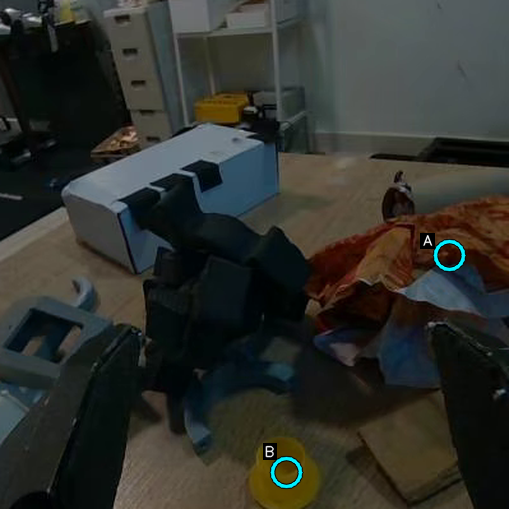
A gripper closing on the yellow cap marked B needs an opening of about 3 cm.
